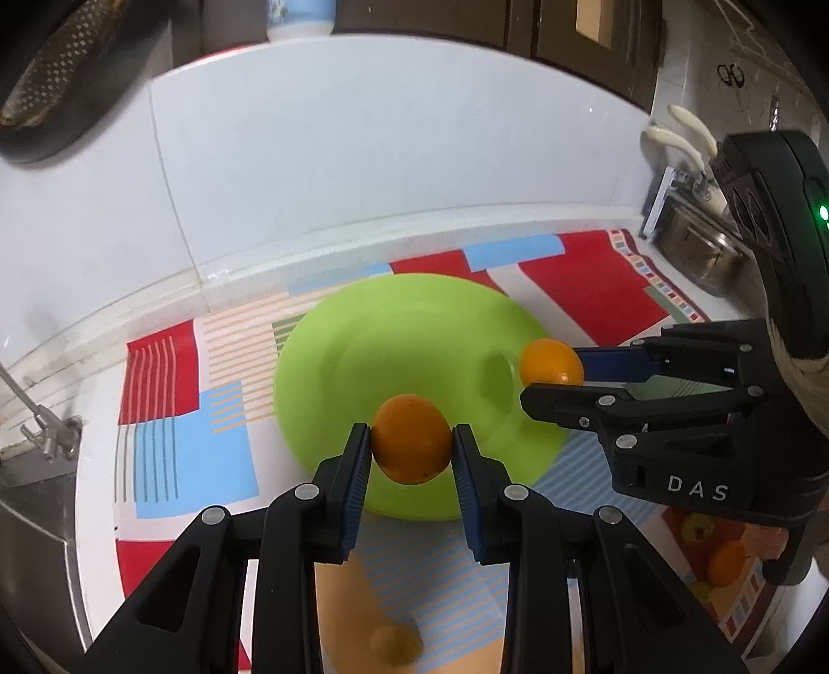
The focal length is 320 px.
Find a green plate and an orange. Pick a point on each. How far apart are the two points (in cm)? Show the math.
Green plate: at (447, 340), depth ≈ 26.0 cm
Orange: at (410, 431), depth ≈ 10.8 cm
Offset across the image ≈ 4.8 cm
Depth offset = 26.0 - 10.8 = 15.2 cm
Total distance = √(offset across the image² + depth offset²) = √(4.8² + 15.2²) = 15.9 cm
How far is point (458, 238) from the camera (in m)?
0.33
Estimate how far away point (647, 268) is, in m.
0.39
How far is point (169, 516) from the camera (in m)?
0.15
